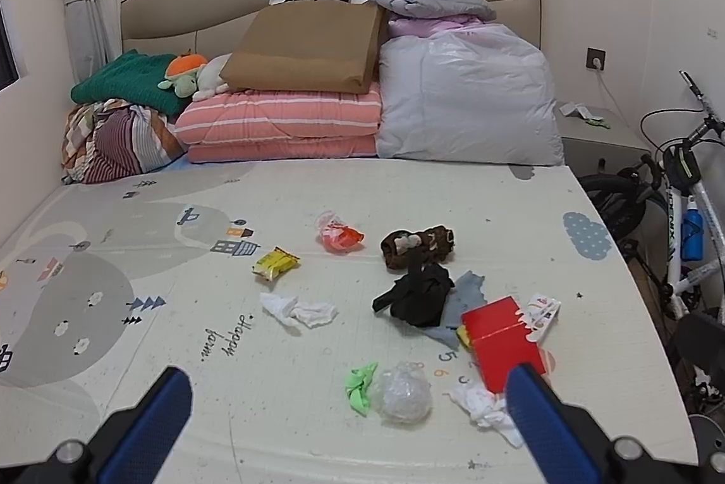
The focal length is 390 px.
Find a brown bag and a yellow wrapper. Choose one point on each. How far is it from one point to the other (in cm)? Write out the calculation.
Brown bag: pixel (307, 45), depth ≈ 92.3 cm
Yellow wrapper: pixel (276, 264), depth ≈ 68.3 cm
Difference across the image ≈ 58.2 cm
Depth difference = 92.3 - 68.3 = 24.0 cm
Distance = √(difference across the image² + depth difference²) = √(58.2² + 24.0²) = 63.0 cm
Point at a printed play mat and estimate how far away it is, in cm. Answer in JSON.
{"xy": [91, 317], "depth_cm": 65.6}
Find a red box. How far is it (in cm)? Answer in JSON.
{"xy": [500, 340], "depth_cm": 50.9}
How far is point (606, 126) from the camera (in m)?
1.20
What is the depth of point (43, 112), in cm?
104.5
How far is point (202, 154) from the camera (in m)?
1.10
